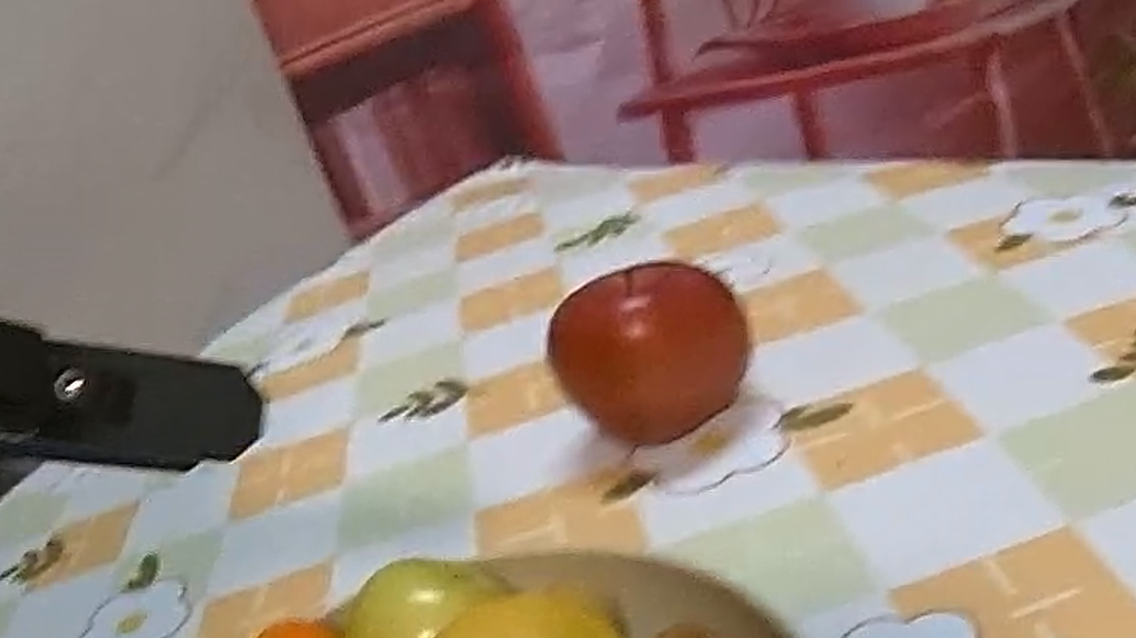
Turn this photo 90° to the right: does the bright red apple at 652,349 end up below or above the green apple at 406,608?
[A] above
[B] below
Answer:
[B]
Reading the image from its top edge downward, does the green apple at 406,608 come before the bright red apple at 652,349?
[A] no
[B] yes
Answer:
[A]
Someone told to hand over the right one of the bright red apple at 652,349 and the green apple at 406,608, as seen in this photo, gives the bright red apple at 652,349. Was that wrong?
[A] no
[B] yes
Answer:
[A]
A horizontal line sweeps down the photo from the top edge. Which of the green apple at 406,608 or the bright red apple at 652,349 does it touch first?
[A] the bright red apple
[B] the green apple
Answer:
[A]
